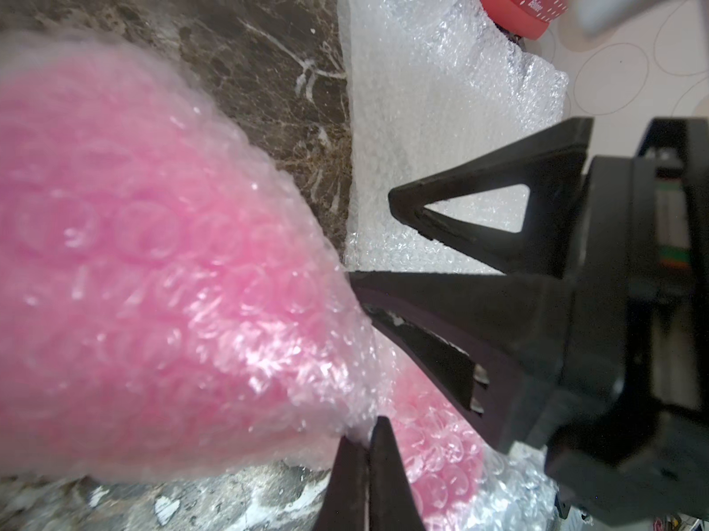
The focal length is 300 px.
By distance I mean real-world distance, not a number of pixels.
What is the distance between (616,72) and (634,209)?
0.652 meters

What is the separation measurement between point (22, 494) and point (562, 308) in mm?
175

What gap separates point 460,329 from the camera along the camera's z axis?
2.83 inches

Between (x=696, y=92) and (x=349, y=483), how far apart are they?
716 millimetres

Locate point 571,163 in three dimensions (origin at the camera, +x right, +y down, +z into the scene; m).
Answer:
(0.072, -0.031, 0.095)

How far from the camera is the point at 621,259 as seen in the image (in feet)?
0.211

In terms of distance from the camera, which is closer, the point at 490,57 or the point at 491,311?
the point at 491,311

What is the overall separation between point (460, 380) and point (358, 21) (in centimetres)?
23.4

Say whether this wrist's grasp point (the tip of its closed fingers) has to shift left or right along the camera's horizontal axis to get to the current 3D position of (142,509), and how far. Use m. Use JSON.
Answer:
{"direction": "left", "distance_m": 0.089}

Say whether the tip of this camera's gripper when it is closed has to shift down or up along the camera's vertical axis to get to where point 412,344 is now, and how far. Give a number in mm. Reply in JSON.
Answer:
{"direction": "up", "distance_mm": 22}

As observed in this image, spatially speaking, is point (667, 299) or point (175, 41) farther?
point (175, 41)

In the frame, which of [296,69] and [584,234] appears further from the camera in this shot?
[296,69]

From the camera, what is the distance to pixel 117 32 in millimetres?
143

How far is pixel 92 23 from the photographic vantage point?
0.137 m

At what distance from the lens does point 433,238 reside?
14.6 cm

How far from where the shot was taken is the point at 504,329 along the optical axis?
0.065 metres

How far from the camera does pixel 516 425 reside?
76mm

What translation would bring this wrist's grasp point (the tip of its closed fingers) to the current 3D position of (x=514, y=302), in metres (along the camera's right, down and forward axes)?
(0.033, -0.042, -0.028)

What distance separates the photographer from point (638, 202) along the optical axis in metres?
0.073

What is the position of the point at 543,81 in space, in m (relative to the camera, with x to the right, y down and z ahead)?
(0.234, -0.212, 0.357)

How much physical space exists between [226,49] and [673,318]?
0.728 feet

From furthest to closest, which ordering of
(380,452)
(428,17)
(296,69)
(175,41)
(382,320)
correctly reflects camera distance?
(428,17) > (296,69) > (175,41) > (382,320) > (380,452)

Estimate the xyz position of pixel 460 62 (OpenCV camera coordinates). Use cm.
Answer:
(10.5, -18.8, 29.0)

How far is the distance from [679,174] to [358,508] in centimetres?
11.4

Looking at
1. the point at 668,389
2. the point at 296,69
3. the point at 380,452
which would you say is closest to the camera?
the point at 668,389

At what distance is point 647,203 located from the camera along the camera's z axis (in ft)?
0.237

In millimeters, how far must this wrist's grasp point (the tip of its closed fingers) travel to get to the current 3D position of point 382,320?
38
